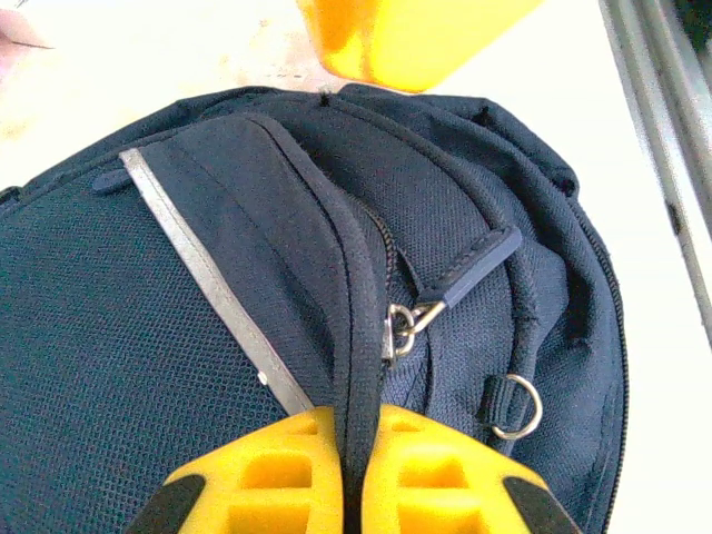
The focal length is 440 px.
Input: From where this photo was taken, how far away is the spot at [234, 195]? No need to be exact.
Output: about 15 cm
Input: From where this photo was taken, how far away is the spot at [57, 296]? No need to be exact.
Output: about 17 cm
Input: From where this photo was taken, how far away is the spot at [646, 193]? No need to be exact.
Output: about 23 cm
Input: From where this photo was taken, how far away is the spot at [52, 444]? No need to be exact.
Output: about 14 cm
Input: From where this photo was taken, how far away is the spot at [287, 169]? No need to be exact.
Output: about 13 cm
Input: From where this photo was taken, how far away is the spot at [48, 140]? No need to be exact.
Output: about 37 cm
